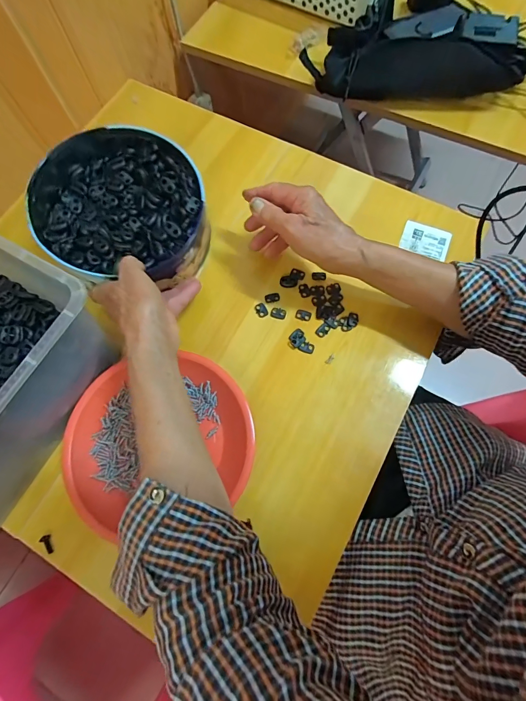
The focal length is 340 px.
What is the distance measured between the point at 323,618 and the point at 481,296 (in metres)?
0.36

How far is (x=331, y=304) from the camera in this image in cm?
41.8

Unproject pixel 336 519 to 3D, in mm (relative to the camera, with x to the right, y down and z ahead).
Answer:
(81, 186, 374)

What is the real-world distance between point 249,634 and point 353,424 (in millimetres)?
232

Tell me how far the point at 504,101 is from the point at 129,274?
595 mm

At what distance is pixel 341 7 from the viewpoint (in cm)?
55.3

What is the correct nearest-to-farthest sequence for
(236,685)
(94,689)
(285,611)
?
(236,685)
(285,611)
(94,689)

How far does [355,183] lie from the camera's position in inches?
18.73

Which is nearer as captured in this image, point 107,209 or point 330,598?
point 330,598

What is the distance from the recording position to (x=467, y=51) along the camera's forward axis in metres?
0.45

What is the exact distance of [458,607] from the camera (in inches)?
10.17

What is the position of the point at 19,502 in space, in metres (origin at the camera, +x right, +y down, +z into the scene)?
(-0.255, 0.160, 0.357)

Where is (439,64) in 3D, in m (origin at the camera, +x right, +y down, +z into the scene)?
(0.242, -0.392, 0.467)

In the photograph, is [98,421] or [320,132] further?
[320,132]

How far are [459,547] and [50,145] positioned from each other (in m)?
0.68

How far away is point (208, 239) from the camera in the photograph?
1.353 ft

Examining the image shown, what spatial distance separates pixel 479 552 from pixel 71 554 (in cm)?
37.6

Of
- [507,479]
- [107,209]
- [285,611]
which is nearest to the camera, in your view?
[285,611]

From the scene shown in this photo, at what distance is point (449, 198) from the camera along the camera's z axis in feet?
3.48

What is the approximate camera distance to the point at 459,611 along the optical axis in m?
0.26

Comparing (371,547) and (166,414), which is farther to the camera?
(371,547)

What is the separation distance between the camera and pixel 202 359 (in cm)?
37.6

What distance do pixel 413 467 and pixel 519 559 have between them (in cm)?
13.7
